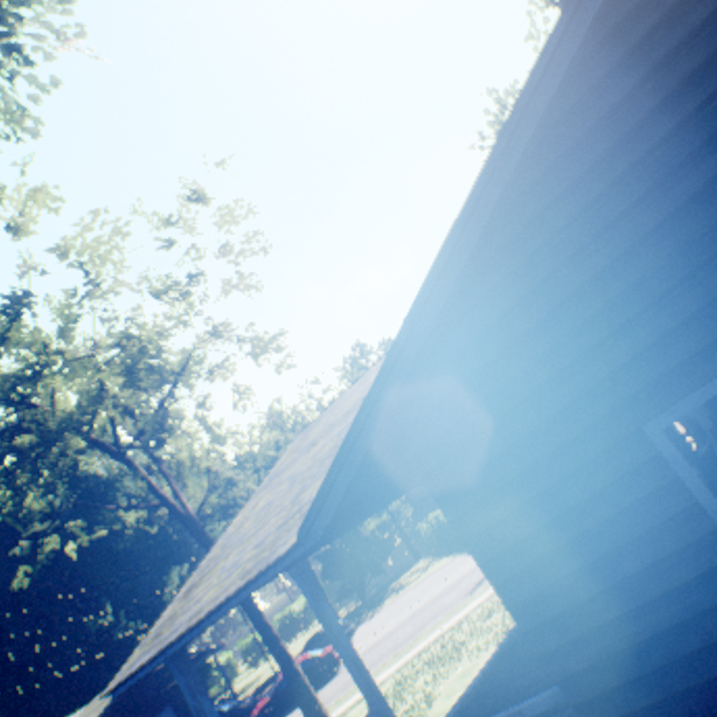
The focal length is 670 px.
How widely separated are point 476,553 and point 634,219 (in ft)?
11.0

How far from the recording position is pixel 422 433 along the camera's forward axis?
6.42 meters

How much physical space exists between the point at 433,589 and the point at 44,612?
127 feet

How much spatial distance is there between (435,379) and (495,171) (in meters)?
2.08

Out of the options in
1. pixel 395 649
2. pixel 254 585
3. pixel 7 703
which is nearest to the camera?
pixel 254 585

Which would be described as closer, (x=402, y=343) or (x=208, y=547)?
(x=402, y=343)

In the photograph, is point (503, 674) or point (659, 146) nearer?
point (659, 146)

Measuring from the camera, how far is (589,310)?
17.3 ft

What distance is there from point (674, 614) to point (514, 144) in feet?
12.9

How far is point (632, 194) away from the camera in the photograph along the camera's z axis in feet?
16.2

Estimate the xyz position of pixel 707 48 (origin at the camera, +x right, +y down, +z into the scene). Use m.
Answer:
(2.54, -2.24, 4.45)

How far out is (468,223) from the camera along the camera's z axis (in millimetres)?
5215

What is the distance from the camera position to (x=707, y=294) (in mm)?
4747

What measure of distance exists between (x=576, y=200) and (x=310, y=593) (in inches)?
322

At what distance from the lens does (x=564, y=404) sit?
5.55 m

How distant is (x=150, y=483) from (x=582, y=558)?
20.6 m

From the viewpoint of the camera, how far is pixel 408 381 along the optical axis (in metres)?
5.93

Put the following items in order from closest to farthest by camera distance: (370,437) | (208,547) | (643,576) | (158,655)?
(643,576)
(370,437)
(158,655)
(208,547)

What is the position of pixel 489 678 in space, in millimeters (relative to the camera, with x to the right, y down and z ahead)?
(2394, 5645, 12192)

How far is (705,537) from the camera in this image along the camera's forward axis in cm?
507

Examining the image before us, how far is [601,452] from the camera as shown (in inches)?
214

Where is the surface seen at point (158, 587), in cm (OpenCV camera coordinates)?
(-1813, 2093, 6568)

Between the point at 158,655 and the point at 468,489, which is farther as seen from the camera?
the point at 158,655
